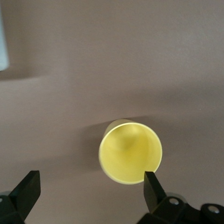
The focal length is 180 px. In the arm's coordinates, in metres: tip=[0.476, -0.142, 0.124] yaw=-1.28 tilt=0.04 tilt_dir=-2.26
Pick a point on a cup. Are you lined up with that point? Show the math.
Cup: at (130, 152)
Spot straight below the gripper: (95, 142)
Gap right in the image ~ 0.055 m
Gap up in the image ~ -0.014 m
Image right, in the arm's axes = (cos(yaw), sin(yaw)) = (cos(-1.28), sin(-1.28)) = (0.287, -0.958)
Image up, in the arm's axes = (-sin(yaw), cos(yaw)) = (0.958, 0.287)
Move = gap right * image right + gap up * image up = 0.055 * (0.287, -0.958) + (-0.014) * (0.958, 0.287) = (0.002, -0.057) m
Target = tip + move = (0.476, -0.142) + (0.002, -0.057) = (0.478, -0.199) m
Length of the move = sqrt(0.002**2 + (-0.057)**2) = 0.057 m
Lined up (within 0.02 m)? 0.057 >= 0.02, so no
